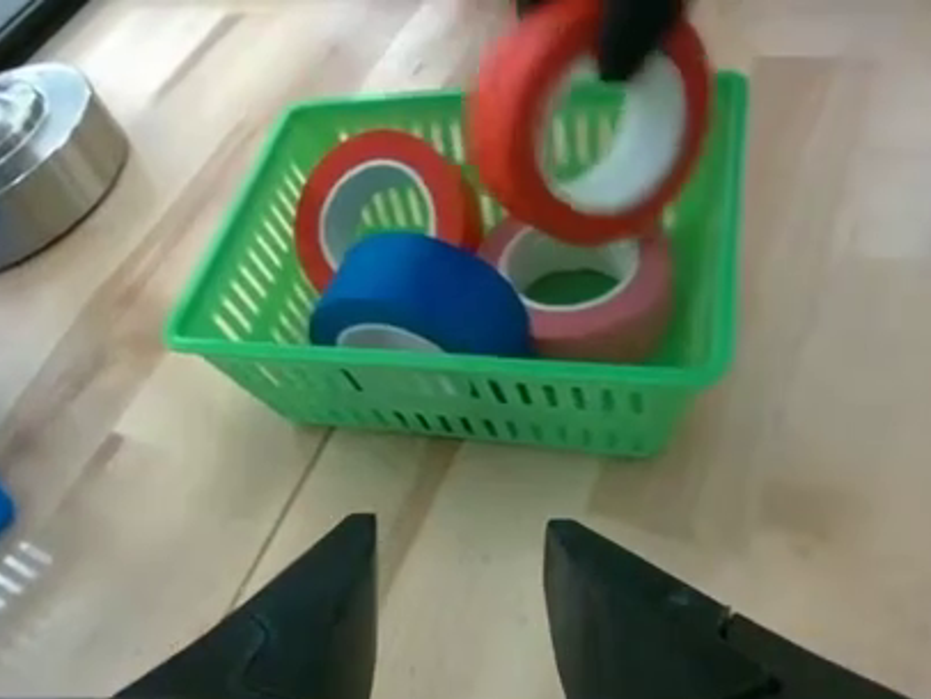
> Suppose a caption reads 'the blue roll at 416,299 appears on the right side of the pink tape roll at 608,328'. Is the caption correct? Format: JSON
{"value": "no"}
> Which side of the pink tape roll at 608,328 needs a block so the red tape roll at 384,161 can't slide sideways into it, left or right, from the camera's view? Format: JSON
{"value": "left"}
